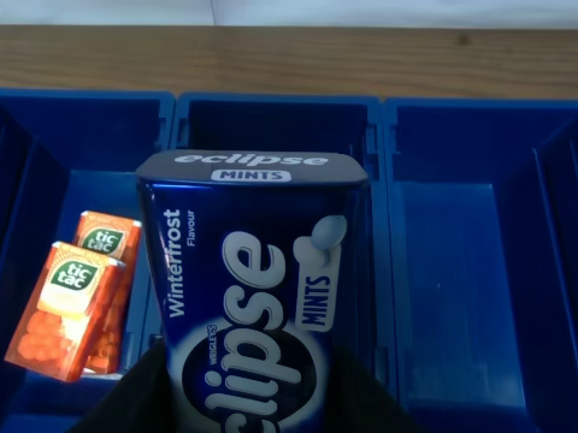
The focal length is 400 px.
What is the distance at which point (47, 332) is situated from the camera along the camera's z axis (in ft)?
0.606

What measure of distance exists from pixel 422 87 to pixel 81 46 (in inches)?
10.49

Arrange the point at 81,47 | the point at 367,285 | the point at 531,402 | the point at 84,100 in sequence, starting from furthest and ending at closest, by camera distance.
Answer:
the point at 81,47
the point at 531,402
the point at 84,100
the point at 367,285

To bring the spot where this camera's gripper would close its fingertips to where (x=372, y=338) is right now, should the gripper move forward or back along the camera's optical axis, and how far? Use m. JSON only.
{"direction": "forward", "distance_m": 0.058}

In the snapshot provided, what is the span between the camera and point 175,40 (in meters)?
0.306

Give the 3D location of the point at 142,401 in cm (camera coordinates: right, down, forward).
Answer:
(-2.4, 3.0, 6.3)

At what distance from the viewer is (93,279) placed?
0.192 meters

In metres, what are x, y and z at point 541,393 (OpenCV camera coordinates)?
(0.129, 0.091, 0.210)

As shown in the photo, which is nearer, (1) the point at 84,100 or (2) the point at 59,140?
(1) the point at 84,100

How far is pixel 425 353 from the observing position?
231mm

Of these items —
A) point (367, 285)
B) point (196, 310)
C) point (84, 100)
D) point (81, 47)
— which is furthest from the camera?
point (81, 47)

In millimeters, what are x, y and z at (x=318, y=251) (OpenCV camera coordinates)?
(5, 6, 66)

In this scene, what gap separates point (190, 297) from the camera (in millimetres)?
67

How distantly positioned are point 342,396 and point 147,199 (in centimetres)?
4.7

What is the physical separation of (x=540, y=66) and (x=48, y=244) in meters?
0.368

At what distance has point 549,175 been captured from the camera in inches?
8.42

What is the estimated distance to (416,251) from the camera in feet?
0.822

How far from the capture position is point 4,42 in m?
0.302

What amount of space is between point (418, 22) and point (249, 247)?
0.308 metres

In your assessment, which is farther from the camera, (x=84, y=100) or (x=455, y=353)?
(x=455, y=353)

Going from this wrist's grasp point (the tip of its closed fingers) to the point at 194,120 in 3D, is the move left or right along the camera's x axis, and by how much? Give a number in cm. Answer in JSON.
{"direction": "left", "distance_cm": 4.0}

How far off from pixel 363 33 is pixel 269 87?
8.8 cm

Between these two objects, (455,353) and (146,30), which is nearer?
(455,353)

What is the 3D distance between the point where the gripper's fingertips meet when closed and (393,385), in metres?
0.076

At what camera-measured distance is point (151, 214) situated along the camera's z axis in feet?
0.203

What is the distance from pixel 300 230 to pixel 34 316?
0.603 ft

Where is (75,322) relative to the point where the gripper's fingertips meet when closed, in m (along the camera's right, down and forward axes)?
(-0.098, 0.021, 0.087)
